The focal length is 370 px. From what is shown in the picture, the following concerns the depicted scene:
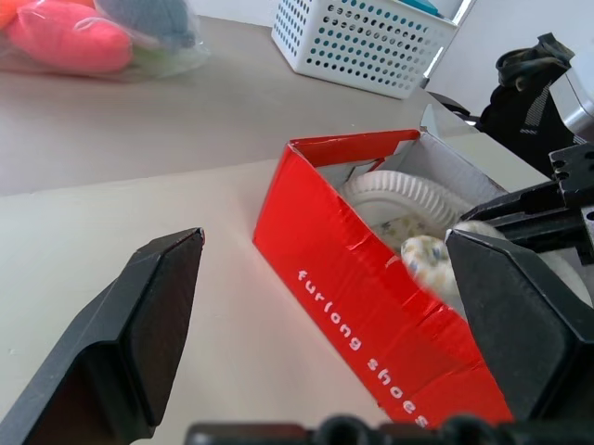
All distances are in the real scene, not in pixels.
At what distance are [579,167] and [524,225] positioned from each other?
3.9 cm

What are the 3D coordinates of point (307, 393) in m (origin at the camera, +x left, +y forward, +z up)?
(-0.006, 0.177, -0.082)

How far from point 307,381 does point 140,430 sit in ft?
0.410

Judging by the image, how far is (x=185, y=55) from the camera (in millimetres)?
349

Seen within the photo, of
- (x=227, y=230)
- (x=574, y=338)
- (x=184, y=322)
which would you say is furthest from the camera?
(x=227, y=230)

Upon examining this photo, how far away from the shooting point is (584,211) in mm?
174

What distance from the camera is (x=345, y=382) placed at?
0.190 meters

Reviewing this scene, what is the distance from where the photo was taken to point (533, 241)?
0.195m

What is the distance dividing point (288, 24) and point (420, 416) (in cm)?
50.9

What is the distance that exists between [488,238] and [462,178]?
0.733 ft

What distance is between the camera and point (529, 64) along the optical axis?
93.8 centimetres

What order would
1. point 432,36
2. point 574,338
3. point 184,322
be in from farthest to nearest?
point 432,36 > point 184,322 > point 574,338

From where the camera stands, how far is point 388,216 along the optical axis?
0.799ft

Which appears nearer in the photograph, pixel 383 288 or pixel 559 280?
pixel 559 280

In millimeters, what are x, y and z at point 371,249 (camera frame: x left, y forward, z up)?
(-36, 173, -12)

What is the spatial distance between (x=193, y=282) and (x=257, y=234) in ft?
0.457

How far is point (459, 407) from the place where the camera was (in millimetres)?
162

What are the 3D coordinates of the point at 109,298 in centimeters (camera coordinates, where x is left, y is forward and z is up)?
(3.4, 6.7, -1.3)

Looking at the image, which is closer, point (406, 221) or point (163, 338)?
point (163, 338)

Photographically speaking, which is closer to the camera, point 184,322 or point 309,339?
point 184,322

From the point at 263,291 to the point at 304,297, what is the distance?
0.024 m

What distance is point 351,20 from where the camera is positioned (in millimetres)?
459

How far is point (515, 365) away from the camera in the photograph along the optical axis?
73 mm
